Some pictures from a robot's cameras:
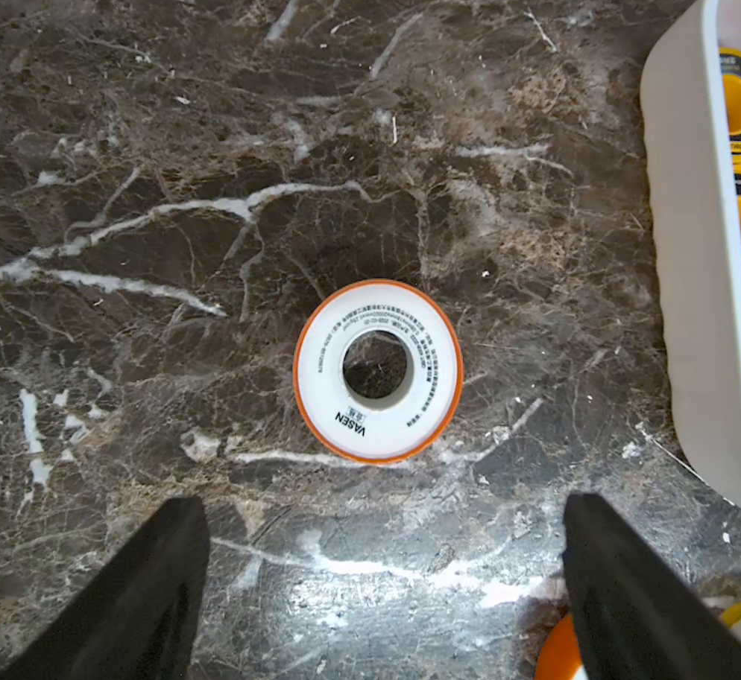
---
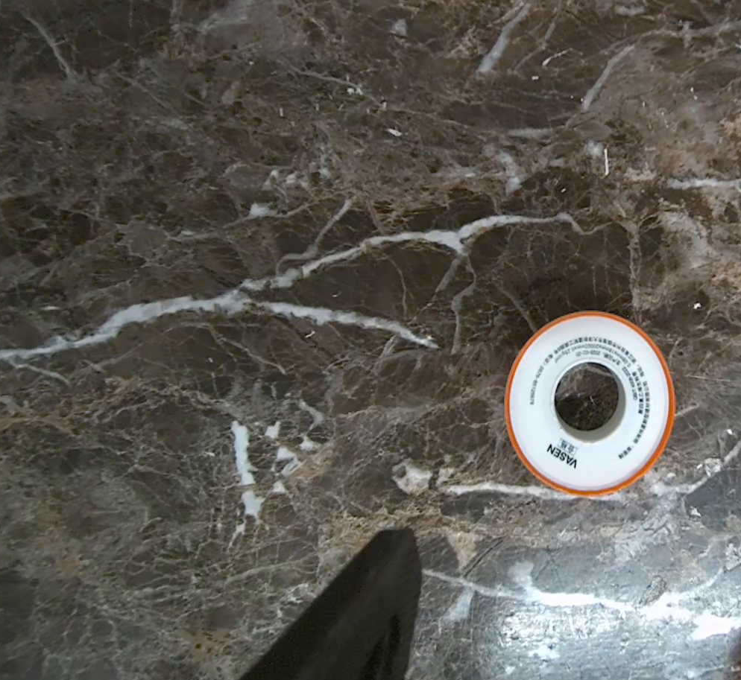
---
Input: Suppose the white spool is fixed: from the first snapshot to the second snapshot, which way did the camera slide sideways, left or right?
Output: left
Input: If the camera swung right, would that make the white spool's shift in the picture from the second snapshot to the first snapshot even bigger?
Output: yes
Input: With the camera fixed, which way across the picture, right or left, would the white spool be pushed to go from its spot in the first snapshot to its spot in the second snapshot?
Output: right
